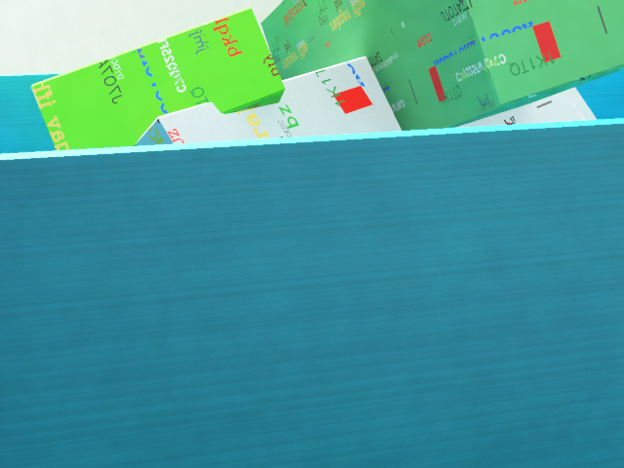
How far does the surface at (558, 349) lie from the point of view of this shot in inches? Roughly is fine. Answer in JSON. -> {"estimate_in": 11}
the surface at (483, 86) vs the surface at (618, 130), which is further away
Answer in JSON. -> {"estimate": "surface at (483, 86)"}
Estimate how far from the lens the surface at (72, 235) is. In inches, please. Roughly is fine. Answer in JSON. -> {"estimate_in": 9}
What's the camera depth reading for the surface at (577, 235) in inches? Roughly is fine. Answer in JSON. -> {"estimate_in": 11}
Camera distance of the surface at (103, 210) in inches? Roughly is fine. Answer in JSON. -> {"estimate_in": 9}
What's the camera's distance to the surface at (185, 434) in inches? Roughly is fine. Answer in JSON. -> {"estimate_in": 10}
